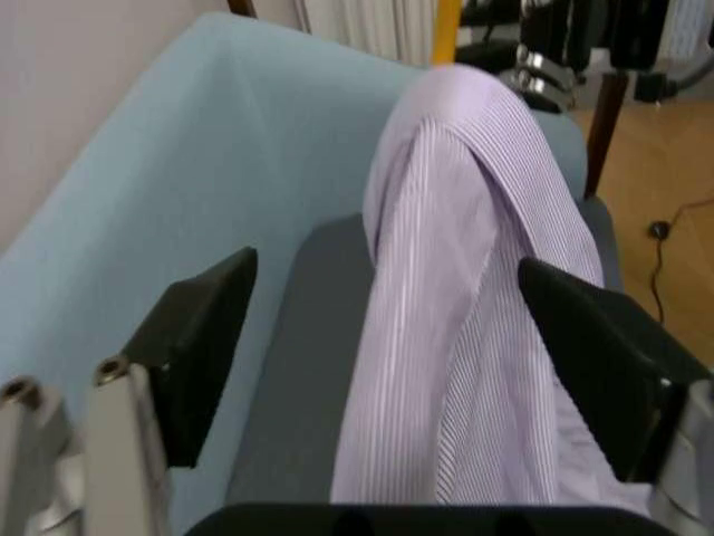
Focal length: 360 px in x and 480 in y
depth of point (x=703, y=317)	93.2 centimetres.
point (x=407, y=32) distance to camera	108.5 centimetres.
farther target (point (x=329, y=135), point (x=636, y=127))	Point (x=636, y=127).
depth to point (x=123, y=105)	52.5 centimetres.
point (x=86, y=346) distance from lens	41.1 centimetres.
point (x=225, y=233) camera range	62.0 centimetres.
